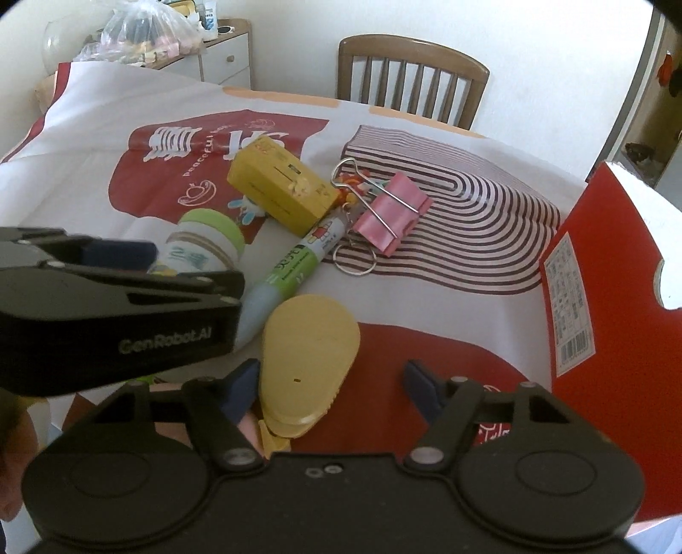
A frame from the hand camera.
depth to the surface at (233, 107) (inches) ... 14
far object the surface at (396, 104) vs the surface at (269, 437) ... surface at (396, 104)
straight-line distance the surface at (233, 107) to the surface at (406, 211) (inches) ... 12
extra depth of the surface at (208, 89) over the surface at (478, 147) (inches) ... 3
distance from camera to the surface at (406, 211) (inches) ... 8
